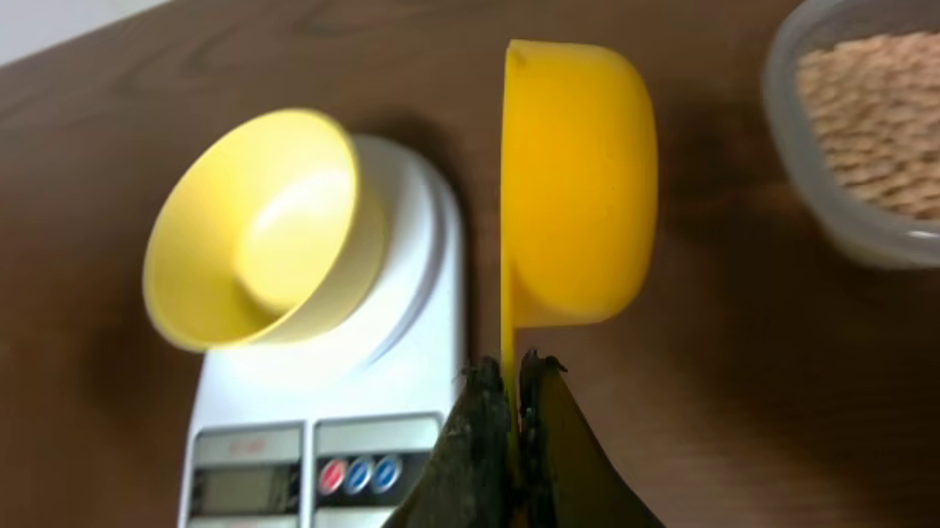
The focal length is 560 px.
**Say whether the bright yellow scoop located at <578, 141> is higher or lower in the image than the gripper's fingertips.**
The bright yellow scoop located at <578, 141> is higher in the image.

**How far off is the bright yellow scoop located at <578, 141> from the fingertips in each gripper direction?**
The TCP reaches the bright yellow scoop located at <578, 141> after a tool-frame translation of 0.014 meters to the right, 0.042 meters up and 0.023 meters forward.

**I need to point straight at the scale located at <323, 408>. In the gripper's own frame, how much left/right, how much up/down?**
Aligning the claw with the scale located at <323, 408> in the gripper's frame takes 0.086 meters to the left and 0.125 meters down.

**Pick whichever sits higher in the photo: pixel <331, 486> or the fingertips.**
The fingertips are higher in the photo.

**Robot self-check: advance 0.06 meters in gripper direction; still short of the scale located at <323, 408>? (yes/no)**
yes

